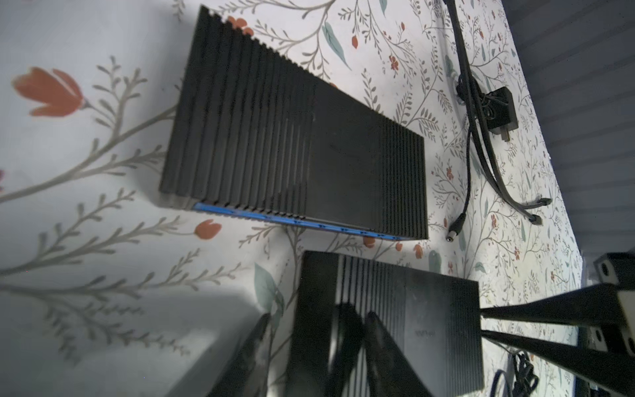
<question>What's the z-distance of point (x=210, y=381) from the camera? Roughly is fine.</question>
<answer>Its depth is about 9 cm.</answer>
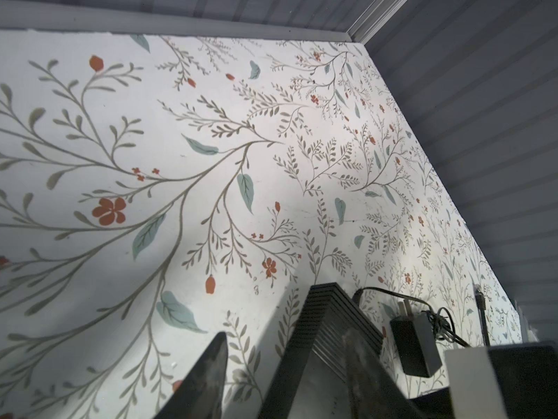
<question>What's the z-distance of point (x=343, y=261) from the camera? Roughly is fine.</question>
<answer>Its depth is about 24 cm.</answer>
